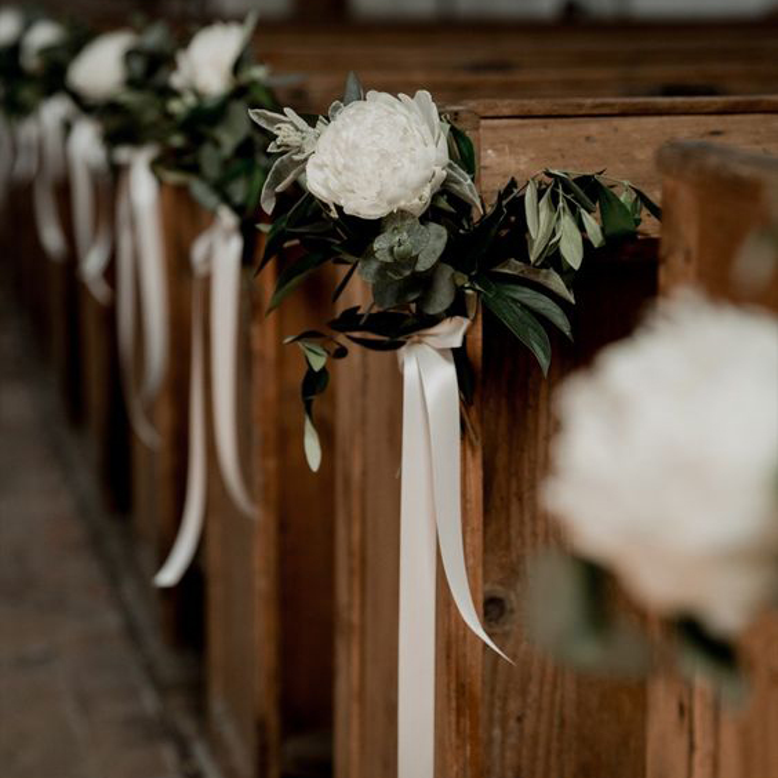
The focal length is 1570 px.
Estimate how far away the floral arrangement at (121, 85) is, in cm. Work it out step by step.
Edges: (121, 29), (121, 146)
Actual size ≈ 23.0 cm
Size in the image = 146 − 29 = 117 px
Depth = focal length × actual size / size in the image = 1570 × 23.0 / 117 = 308.6 cm
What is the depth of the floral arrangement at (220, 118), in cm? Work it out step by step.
Edges: (247, 16), (217, 205)
Actual size ≈ 31.0 cm
Size in the image = √((247 − 217)² + (205 − 16)²) = 191 px
Depth = focal length × actual size / size in the image = 1570 × 31.0 / 191 = 254.8 cm
